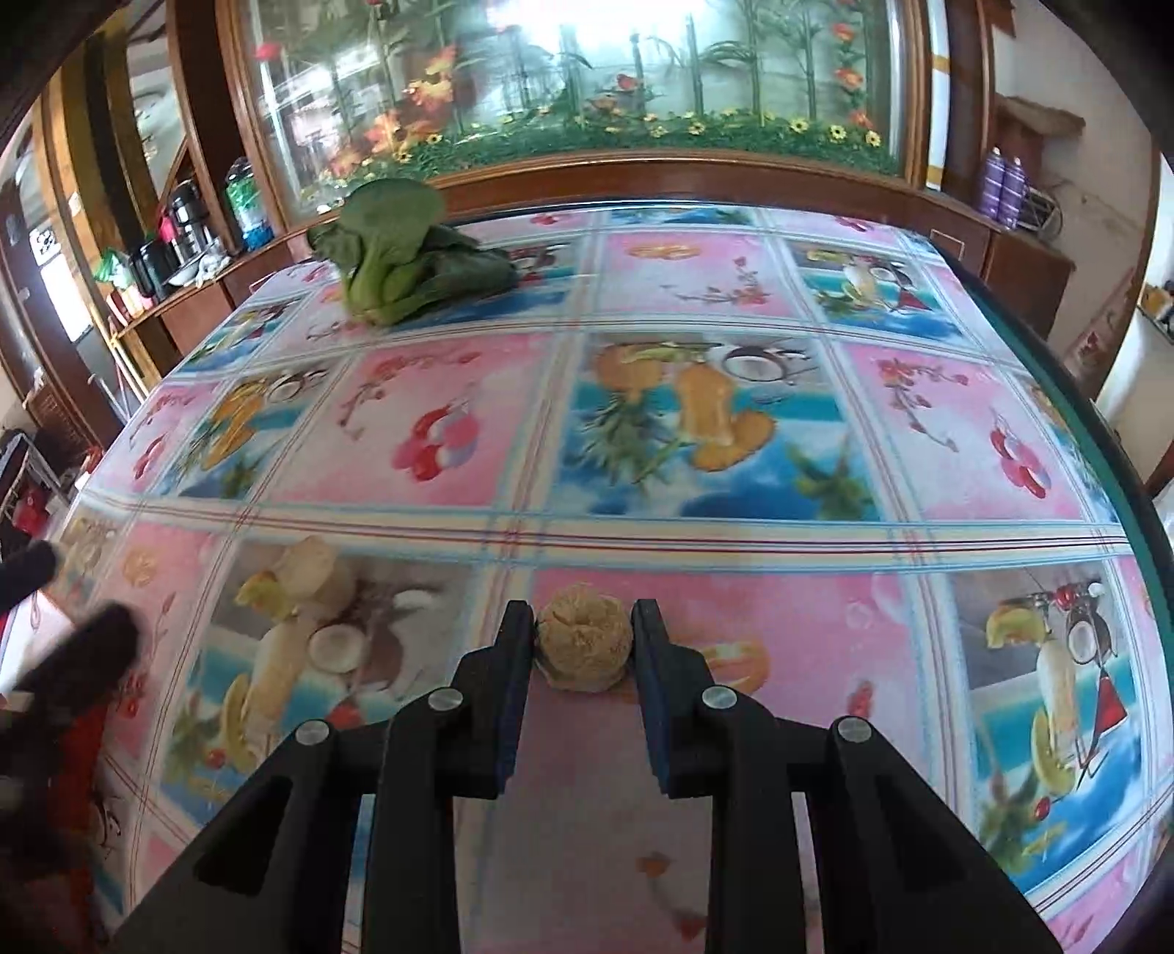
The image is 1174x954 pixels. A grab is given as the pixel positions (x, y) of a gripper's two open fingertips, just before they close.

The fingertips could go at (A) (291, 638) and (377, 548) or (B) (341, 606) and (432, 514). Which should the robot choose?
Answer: A

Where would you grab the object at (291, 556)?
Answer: [[288, 633], [366, 539]]

